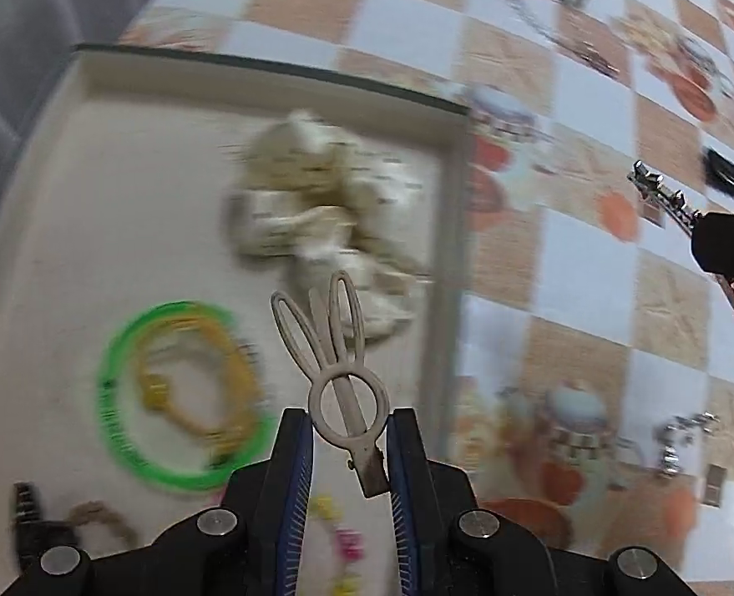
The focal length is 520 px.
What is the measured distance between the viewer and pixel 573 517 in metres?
0.224

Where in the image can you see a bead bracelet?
(337, 549)

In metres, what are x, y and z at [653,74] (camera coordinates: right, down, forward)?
(0.222, -0.170, 0.326)

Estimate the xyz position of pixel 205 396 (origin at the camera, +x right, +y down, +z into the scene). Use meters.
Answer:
(-0.068, 0.041, 0.207)

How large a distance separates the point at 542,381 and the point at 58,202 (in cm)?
25.6

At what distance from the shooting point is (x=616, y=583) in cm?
6.0

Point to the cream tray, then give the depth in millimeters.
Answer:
(53, 190), 222 millimeters

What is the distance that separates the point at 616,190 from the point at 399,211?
0.535ft

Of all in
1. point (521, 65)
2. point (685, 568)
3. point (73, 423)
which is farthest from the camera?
point (521, 65)

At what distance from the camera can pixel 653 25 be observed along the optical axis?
1.140 feet

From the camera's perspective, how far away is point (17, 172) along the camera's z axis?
0.194m

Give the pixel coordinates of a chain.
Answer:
[563, 36]

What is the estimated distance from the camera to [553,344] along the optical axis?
0.249m

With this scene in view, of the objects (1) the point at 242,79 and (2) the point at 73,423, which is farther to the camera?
(1) the point at 242,79

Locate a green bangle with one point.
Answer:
(170, 395)

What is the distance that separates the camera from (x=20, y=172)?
0.645 feet

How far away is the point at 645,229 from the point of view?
11.07 inches

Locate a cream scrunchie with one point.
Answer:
(325, 207)

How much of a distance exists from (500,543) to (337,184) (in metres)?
0.166

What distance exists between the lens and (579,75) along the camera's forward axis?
1.006ft

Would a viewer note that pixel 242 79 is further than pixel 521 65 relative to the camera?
No

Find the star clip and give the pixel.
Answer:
[663,199]

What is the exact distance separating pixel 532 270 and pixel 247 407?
0.513ft
